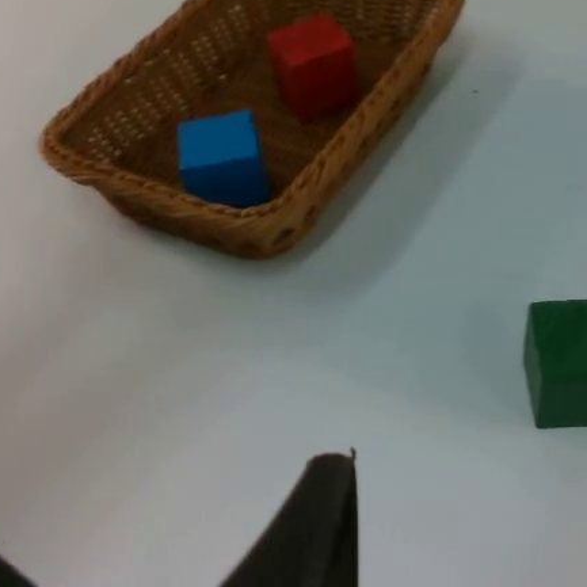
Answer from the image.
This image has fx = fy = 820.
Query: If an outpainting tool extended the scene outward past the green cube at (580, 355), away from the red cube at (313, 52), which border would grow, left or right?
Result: Right
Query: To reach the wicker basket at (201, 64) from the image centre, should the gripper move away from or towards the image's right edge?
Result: Away from
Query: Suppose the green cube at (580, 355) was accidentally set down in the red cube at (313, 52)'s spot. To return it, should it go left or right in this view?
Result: Right
